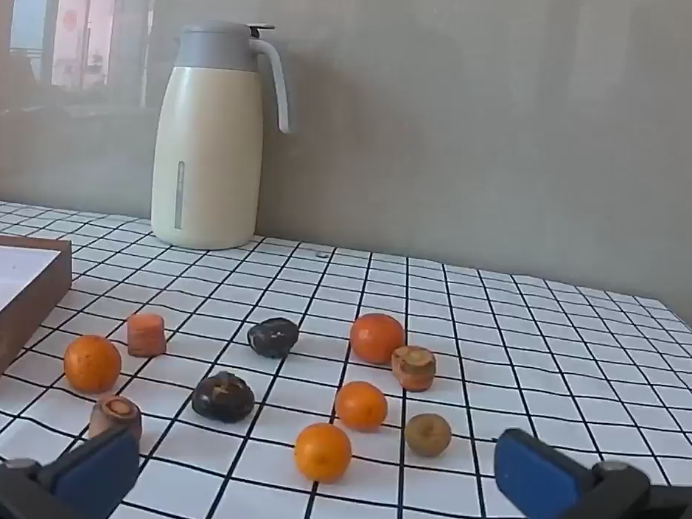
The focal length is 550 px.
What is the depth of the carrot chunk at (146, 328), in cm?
41.6
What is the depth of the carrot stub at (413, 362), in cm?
41.6
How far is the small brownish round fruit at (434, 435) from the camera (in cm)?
33.2
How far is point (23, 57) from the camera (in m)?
0.70
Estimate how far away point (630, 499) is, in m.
0.07
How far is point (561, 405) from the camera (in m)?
0.40
